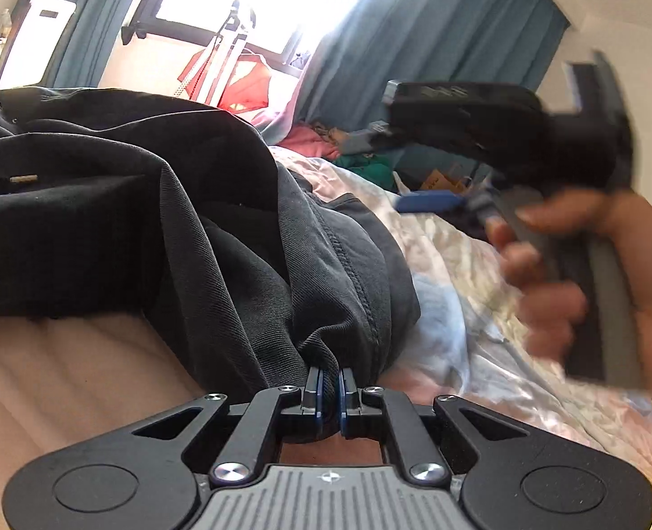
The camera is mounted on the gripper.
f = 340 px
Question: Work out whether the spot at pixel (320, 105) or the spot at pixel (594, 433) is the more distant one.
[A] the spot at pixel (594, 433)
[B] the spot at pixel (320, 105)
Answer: [B]

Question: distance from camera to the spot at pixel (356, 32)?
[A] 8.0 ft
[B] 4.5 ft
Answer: [B]

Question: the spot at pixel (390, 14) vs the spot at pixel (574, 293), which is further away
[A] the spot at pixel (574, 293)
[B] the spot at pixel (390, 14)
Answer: [B]

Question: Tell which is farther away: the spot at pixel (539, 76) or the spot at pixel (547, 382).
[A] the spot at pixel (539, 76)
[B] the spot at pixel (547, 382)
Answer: [A]

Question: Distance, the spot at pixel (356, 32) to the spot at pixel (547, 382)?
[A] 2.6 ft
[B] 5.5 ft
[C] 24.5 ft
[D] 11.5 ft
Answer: [B]

